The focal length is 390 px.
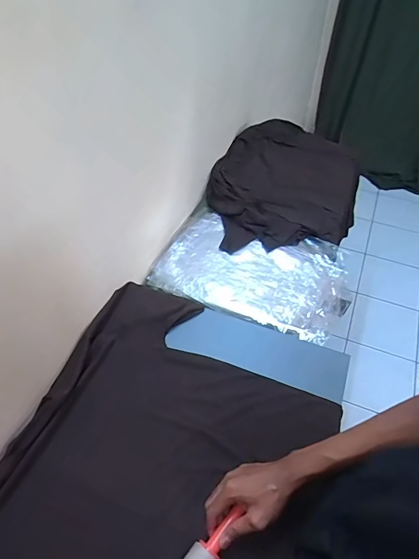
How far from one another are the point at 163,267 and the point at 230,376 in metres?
0.346

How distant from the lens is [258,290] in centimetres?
92.6

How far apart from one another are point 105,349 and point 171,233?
0.417 m

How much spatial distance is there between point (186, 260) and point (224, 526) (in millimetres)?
588

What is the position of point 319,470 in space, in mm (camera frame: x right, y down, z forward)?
(147, 257, 530)

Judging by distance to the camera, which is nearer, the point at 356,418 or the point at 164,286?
the point at 164,286

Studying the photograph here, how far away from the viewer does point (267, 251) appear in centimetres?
101.9

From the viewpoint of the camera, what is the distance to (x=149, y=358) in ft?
2.457

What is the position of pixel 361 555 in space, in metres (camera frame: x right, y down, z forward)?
(0.142, 0.258, 0.370)

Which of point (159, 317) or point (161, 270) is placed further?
point (161, 270)

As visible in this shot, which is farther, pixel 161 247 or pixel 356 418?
pixel 356 418

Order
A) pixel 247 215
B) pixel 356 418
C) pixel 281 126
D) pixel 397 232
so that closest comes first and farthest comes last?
pixel 247 215, pixel 281 126, pixel 356 418, pixel 397 232

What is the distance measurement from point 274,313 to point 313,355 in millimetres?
140

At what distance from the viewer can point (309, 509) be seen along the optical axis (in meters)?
0.536

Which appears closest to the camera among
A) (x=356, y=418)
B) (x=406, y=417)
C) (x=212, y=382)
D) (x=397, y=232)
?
(x=406, y=417)

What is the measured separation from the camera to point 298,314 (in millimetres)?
872

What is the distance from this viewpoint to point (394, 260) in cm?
222.4

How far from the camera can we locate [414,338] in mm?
1799

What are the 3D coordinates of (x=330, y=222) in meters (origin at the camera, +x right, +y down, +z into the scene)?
(0.337, -0.159, 1.090)

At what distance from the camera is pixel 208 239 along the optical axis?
3.368ft

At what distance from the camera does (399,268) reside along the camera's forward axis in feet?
7.135

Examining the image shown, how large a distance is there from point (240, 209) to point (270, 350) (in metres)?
0.435

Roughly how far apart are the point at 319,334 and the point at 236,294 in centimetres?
20.5
